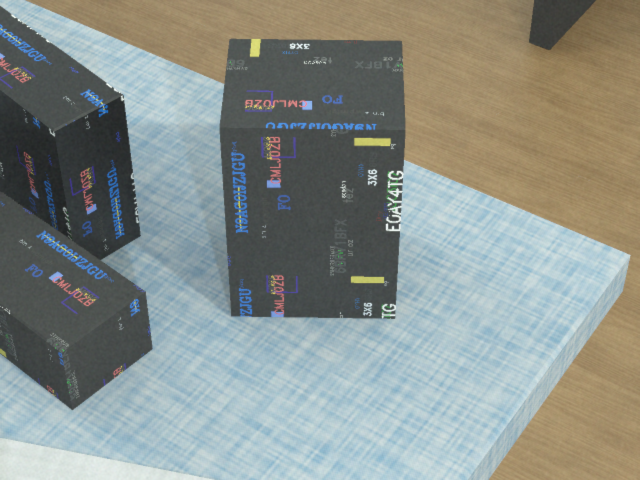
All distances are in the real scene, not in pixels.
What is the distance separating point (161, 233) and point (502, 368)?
18.0cm

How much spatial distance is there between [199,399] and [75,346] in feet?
0.199

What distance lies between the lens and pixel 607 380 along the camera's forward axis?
1.556 meters

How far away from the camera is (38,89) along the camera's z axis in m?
0.614

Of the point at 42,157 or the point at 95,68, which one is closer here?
the point at 42,157

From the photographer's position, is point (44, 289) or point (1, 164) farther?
point (1, 164)

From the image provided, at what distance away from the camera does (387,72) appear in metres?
0.582

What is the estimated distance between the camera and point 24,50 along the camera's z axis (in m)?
0.635

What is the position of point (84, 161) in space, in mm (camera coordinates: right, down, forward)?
(-105, -35, 617)

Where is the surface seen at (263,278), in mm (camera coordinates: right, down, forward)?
(-25, 17, 616)

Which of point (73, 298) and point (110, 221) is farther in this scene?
point (110, 221)

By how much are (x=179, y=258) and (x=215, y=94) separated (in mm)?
128

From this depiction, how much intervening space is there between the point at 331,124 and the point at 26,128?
0.147m

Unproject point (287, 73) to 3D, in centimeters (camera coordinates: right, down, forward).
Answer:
(-1.4, -7.0, 58.2)

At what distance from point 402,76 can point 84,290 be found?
0.536 feet

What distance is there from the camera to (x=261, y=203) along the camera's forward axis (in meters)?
0.585

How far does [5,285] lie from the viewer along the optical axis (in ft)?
1.952

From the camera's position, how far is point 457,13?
2.080 meters

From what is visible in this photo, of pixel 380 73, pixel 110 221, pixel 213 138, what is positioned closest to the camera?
pixel 380 73

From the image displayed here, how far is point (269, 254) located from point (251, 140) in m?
0.065

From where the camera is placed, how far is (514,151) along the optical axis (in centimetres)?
184.6

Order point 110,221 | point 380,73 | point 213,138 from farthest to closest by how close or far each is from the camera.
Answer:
point 213,138 → point 110,221 → point 380,73

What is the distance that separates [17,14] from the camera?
81.0cm
